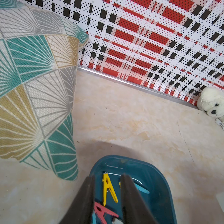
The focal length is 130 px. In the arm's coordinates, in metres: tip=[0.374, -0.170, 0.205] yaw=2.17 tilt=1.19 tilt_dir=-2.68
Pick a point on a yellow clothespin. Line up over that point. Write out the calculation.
Yellow clothespin: pixel (108, 186)
Where the gripper would land: (71, 206)
Offset right in the image ≈ 0.071 m
Offset up in the image ≈ 0.035 m
Image right, in the arm's axes = (cos(yaw), sin(yaw)) = (cos(2.17), sin(2.17)) = (-0.564, 0.826)
Image up, in the arm's axes = (-sin(yaw), cos(yaw)) = (-0.826, -0.564)
Move = offset right · image right + offset up · image up = 0.071 · (-0.564, 0.826) + 0.035 · (-0.826, -0.564) = (-0.069, 0.039) m
New position = tip + move = (0.374, -0.170) + (-0.069, 0.039) = (0.305, -0.131) m
Distance to move = √((-0.069)² + 0.039²) = 0.079 m
Lined up before moving (within 0.02 m)? 0.079 ≥ 0.02, so no
